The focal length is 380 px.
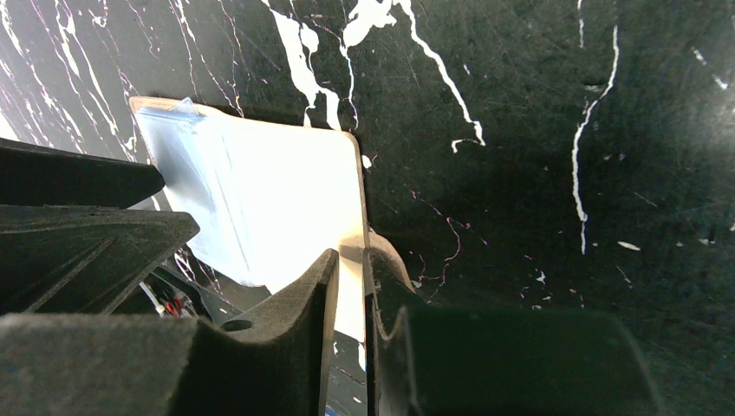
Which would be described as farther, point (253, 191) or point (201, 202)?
point (201, 202)

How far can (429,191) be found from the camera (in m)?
0.120

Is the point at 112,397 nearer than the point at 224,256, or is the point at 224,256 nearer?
the point at 112,397

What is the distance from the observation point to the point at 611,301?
10.0 cm

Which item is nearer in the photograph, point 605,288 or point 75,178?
point 605,288

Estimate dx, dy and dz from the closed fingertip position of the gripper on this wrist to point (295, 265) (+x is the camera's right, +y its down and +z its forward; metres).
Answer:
(-0.029, 0.009, 0.038)

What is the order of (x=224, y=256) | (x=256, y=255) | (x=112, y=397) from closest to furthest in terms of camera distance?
(x=112, y=397)
(x=256, y=255)
(x=224, y=256)

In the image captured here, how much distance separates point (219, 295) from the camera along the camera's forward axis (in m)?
0.303

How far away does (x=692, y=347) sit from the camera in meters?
0.093

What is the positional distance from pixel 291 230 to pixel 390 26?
102 mm

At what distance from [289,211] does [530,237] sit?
102mm

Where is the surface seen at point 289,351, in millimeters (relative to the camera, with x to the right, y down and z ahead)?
(-15, 26, 70)

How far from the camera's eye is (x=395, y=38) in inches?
3.98

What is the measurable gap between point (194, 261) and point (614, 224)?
0.289 metres

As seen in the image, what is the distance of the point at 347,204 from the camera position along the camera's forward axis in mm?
142

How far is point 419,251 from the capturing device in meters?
0.136

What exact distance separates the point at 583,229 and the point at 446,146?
4.2cm

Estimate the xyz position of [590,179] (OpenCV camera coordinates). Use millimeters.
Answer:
(53, -8, 89)

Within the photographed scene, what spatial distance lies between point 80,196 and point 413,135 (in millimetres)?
180

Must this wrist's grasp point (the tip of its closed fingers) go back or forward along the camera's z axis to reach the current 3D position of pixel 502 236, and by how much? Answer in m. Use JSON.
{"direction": "back", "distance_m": 0.038}

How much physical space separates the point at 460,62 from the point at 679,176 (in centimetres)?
5.4

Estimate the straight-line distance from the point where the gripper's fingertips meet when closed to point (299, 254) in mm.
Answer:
39

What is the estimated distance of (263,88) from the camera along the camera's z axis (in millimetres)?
144

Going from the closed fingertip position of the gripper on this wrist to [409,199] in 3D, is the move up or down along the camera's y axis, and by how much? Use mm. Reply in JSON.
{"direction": "up", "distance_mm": 22}

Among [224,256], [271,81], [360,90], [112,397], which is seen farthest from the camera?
[224,256]

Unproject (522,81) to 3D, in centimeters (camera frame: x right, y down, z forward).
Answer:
(3.6, -3.0, 8.7)

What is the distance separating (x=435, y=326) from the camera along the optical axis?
0.036 m
